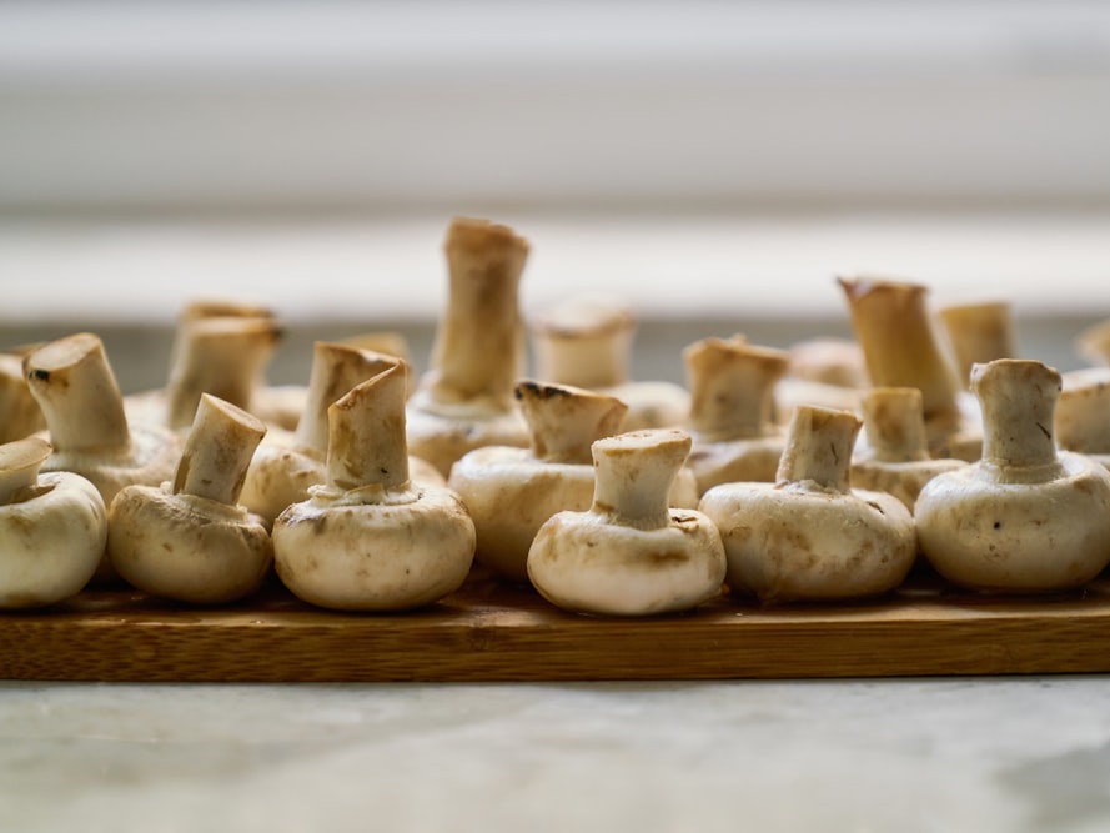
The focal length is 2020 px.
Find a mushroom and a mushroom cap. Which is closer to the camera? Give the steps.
Mushroom: at (472, 350), depth: about 46.0 cm
Mushroom cap: at (812, 540), depth: about 38.3 cm
Comparison: 38.3 < 46.0
Closer: mushroom cap
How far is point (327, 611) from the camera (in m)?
0.38
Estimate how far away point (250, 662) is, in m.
0.37
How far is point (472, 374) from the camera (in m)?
0.46
